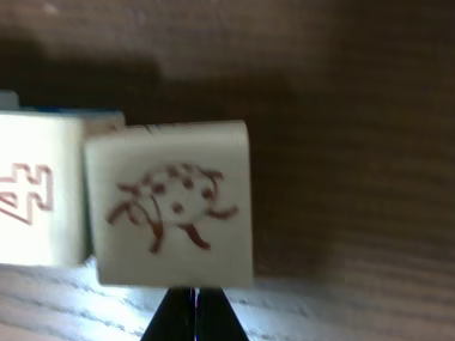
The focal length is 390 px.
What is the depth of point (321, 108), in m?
0.094
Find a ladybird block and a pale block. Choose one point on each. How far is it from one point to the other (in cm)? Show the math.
Ladybird block: at (169, 171), depth ≈ 6.9 cm
Pale block: at (17, 201), depth ≈ 7.4 cm
Difference in the image plane ≈ 3.0 cm
Depth difference = 7.4 - 6.9 = 0.5 cm
Total distance = √(difference in the image plane² + depth difference²) = √(3.0² + 0.5²) = 3.0 cm
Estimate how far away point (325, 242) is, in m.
0.100
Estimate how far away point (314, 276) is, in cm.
10.2
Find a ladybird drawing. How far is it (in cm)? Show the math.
Position in the image: (174, 196)
Edges: (108, 212), (218, 204)
Apparent size = √((218 - 108)² + (212 - 204)²) = 110 px
True size ≈ 2.0 cm
Distance = focal length · true size / apparent size = 390 · 2.0 / 110 = 7.1 cm
